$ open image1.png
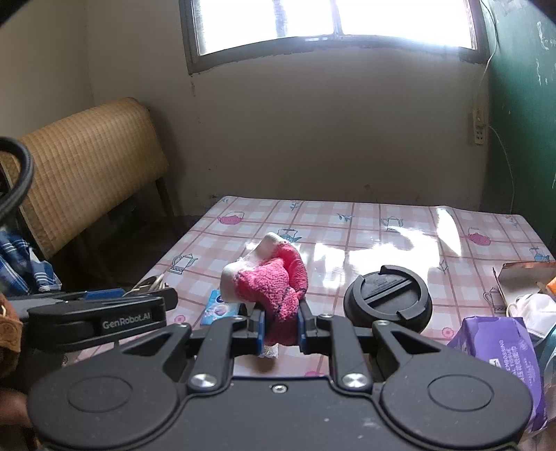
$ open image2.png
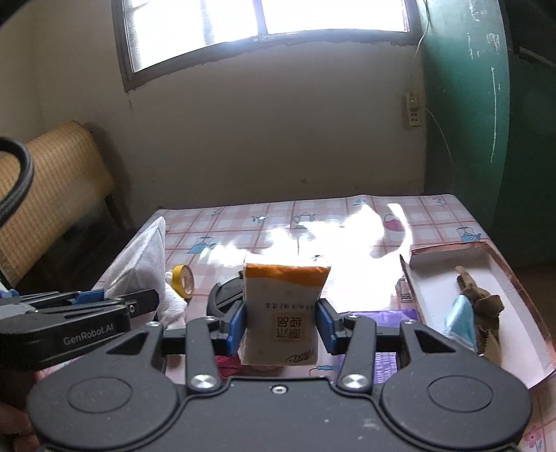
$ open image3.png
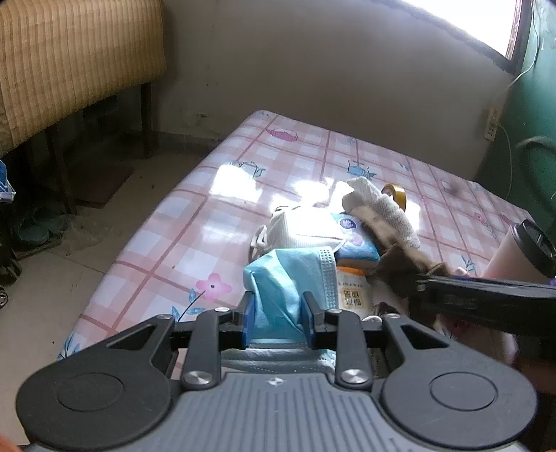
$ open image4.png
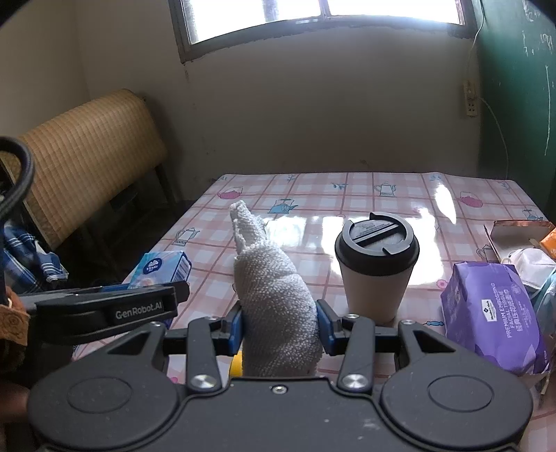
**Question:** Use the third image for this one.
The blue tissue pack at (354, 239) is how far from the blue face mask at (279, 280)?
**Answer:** 126 mm

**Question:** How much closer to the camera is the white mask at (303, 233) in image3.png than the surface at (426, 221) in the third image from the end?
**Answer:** 270 mm

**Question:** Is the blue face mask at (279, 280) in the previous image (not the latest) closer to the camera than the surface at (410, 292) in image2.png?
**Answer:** yes

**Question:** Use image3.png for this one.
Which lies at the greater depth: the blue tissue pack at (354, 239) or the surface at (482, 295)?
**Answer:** the blue tissue pack at (354, 239)

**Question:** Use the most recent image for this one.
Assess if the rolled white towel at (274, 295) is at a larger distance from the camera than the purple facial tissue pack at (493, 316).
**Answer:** no

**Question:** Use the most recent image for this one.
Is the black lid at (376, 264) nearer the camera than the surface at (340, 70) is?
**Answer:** yes

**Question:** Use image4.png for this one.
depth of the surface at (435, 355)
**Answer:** 61 mm

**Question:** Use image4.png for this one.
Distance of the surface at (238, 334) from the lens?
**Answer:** 103 mm

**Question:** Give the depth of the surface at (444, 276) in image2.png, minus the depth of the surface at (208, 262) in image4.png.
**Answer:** -80 mm

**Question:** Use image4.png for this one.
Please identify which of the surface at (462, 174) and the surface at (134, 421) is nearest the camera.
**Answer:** the surface at (134, 421)

